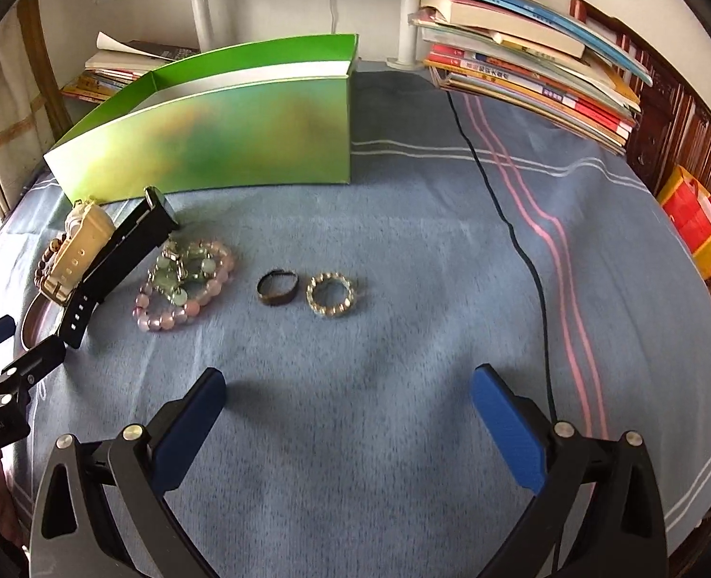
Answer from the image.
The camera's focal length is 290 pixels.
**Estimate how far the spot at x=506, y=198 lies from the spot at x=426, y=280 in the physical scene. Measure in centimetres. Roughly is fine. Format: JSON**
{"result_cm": 10}

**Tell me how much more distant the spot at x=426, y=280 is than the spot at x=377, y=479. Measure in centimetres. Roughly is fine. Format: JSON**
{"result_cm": 5}

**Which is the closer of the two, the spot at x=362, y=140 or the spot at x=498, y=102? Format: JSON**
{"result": "spot at x=362, y=140"}

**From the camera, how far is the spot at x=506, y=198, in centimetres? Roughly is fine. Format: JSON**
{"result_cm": 18}

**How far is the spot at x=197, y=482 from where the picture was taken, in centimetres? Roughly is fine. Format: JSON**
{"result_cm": 9}

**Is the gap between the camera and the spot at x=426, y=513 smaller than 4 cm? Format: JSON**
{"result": false}

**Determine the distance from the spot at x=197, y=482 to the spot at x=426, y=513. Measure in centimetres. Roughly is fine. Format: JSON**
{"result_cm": 9}

